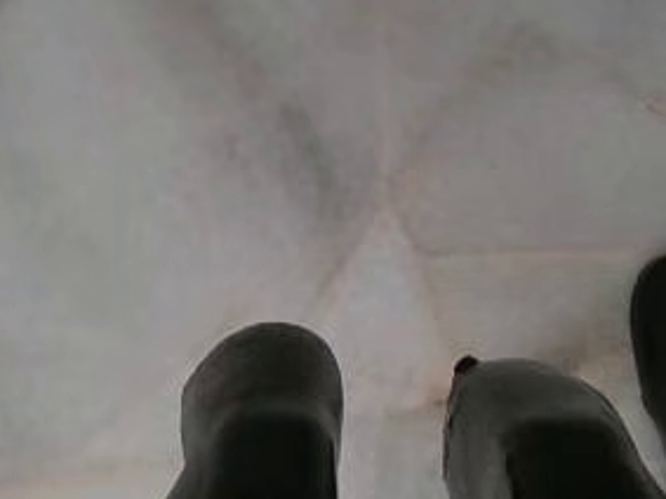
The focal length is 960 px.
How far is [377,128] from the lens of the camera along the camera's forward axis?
0.653 meters

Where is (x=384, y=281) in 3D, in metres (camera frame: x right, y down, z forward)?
(0.035, 0.022, 0.654)

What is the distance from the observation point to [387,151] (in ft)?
2.140

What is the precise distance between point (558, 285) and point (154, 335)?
28.3 centimetres

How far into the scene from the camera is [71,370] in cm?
69.1

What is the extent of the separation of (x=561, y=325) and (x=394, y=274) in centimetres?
11.6

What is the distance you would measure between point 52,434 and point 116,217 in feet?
0.547

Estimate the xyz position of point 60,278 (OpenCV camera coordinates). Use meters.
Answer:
(-0.198, 0.022, 0.691)

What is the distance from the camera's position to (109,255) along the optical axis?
0.685m

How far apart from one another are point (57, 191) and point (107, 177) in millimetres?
39

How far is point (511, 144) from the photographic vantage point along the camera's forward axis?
0.640m

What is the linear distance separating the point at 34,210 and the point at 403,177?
270mm

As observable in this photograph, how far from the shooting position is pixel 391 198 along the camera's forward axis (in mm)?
652

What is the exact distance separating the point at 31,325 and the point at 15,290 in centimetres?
2.9

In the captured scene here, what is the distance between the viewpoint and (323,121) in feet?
2.162

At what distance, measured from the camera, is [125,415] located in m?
0.685

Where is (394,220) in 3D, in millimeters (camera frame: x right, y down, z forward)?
(41, -20, 652)

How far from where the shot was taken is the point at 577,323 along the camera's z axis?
2.083 ft
